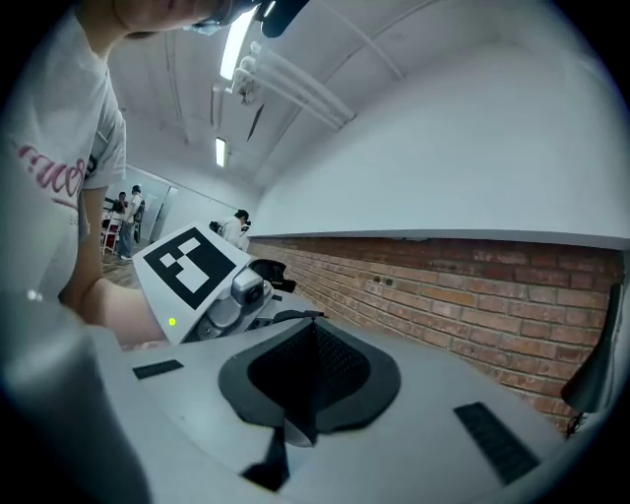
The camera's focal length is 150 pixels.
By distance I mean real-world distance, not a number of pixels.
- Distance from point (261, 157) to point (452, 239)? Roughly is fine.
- 365 cm
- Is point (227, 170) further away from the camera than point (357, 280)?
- yes
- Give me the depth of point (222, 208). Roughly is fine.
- 360 cm
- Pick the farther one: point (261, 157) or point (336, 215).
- point (261, 157)
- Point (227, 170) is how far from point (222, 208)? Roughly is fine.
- 112 cm
